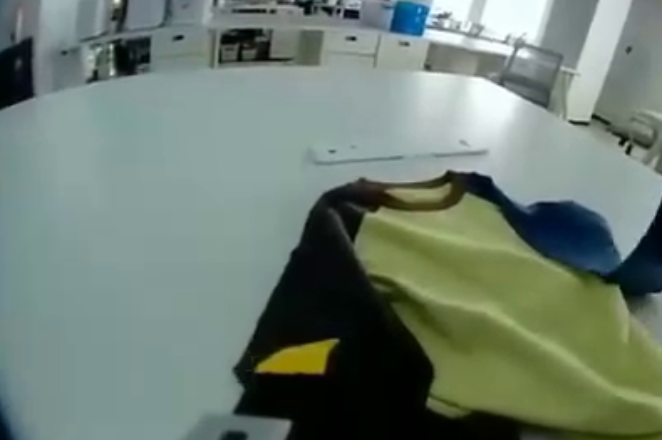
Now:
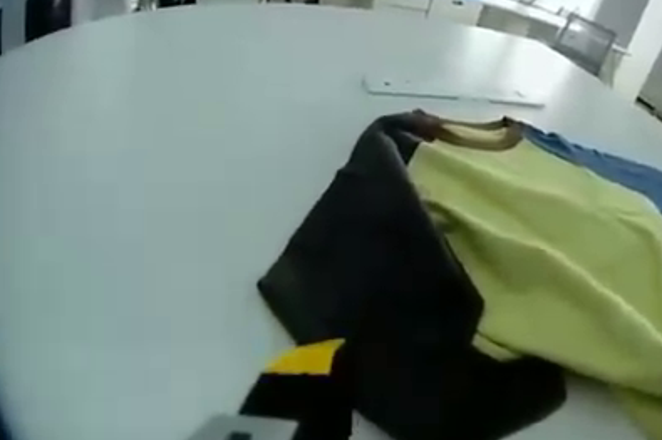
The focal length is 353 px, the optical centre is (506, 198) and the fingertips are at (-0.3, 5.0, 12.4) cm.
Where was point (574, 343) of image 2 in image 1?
[523, 397]
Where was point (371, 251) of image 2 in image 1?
[328, 329]
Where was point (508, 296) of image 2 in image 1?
[456, 359]
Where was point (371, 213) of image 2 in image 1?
[324, 291]
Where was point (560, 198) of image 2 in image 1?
[502, 252]
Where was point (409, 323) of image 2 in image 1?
[369, 391]
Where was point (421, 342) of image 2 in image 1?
[381, 406]
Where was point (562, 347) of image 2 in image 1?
[512, 401]
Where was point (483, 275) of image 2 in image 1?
[430, 340]
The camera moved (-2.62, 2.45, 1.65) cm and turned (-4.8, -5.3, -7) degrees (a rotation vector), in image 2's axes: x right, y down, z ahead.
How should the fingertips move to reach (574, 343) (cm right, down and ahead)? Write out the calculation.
Match in image 1: (523, 397)
Lens distortion: too large to triangulate
Depth ≈ 18.2 cm
Right of the camera ≈ 3.7 cm
Down from the camera ≈ 8.1 cm
Offset = (right, down, depth) - fingertips = (3.7, 8.1, 18.2) - (-0.3, 5.0, 12.4) = (4.0, 3.1, 5.8) cm
Between the fingers? no
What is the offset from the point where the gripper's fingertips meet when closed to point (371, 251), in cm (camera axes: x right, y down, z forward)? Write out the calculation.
Match in image 1: (328, 329)
Lens distortion: too large to triangulate
Depth ≈ 20.5 cm
Right of the camera ≈ -8.4 cm
Down from the camera ≈ 3.3 cm
Offset = (right, down, depth) - fingertips = (-8.4, 3.3, 20.5) - (-0.3, 5.0, 12.4) = (-8.1, -1.7, 8.1) cm
Between the fingers? no
